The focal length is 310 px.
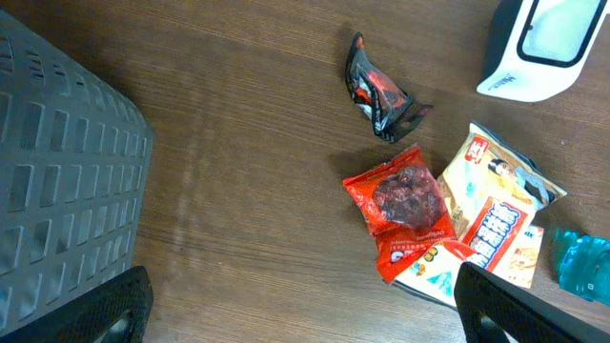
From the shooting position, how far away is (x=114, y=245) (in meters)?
0.311

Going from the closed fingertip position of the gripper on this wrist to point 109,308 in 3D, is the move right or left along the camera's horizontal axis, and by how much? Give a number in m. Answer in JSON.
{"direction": "left", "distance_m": 0.047}

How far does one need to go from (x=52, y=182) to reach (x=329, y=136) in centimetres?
28.3

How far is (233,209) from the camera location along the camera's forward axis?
39.3 cm

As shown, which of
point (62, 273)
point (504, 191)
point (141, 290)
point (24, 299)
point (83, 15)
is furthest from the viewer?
point (83, 15)

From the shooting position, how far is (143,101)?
390 mm

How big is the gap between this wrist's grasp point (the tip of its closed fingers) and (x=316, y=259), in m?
0.311

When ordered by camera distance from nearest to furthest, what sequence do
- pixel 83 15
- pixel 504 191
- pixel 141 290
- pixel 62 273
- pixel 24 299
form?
pixel 141 290 < pixel 24 299 < pixel 62 273 < pixel 504 191 < pixel 83 15

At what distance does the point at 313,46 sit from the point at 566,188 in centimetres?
38.4

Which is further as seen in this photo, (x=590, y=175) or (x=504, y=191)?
(x=590, y=175)

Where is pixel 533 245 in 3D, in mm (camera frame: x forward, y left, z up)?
(376, -279, -90)

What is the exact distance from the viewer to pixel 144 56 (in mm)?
391

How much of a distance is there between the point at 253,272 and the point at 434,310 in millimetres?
240

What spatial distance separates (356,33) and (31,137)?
1.083 feet

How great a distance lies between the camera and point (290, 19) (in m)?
0.397

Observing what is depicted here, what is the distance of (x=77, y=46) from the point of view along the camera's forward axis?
388 mm

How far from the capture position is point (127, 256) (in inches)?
14.03

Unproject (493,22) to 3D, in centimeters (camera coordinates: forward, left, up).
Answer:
(39.9, -24.4, 19.5)

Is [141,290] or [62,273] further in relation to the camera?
[62,273]

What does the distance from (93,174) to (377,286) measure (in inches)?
13.27

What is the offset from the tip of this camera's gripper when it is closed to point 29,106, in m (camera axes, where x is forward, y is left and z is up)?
(0.074, 0.152, 0.070)

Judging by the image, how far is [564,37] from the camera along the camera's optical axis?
0.331 meters

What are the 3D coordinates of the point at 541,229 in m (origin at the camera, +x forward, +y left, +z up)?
(0.378, -0.291, -0.070)

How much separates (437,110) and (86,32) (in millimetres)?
461

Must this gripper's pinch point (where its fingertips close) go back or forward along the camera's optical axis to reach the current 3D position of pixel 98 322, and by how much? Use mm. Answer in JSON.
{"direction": "back", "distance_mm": 24}

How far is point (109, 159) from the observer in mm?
271
